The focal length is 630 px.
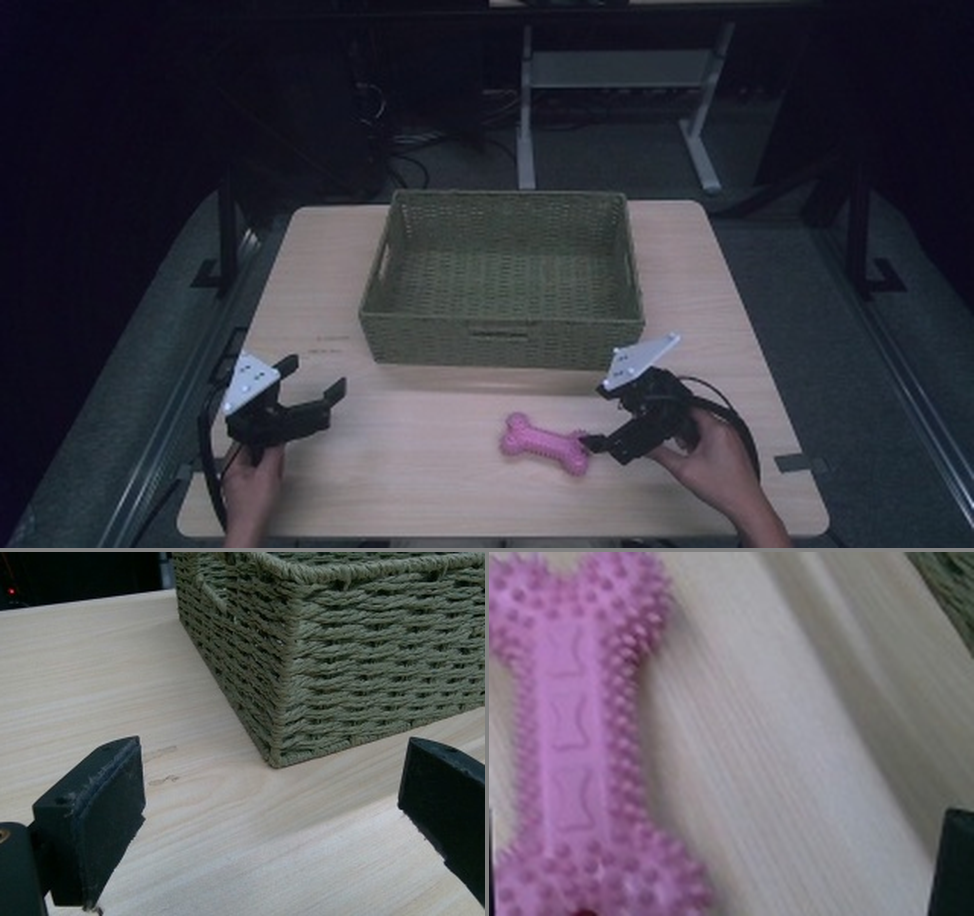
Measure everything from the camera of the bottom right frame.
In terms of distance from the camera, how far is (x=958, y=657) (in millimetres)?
202

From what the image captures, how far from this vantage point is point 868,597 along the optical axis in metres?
0.21

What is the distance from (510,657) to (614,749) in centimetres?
4.3

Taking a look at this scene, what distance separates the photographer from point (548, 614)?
0.17 m

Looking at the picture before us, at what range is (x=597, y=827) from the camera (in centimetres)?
14.2

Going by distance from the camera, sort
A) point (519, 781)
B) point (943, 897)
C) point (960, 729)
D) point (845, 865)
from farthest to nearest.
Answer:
point (960, 729)
point (845, 865)
point (519, 781)
point (943, 897)

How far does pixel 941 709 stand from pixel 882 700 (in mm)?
17

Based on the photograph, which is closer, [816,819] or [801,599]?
[816,819]

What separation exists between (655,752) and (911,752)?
0.240ft

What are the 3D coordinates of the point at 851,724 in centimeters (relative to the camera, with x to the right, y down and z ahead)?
(3.4, -0.2, 18.9)

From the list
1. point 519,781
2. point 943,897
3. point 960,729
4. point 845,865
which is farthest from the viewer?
point 960,729

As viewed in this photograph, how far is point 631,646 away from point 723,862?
65mm

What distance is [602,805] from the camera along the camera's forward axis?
0.475 feet

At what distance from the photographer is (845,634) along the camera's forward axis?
0.20 meters

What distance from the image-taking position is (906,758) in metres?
0.19

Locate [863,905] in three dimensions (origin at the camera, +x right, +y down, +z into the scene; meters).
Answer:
(0.034, 0.045, 0.167)

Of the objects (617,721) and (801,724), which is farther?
(801,724)

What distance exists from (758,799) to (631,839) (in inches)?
1.85

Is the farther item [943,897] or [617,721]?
[617,721]

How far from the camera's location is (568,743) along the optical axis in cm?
15.1

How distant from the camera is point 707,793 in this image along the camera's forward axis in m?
0.18

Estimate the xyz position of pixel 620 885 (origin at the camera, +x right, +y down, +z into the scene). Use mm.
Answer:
(-25, 34, 135)
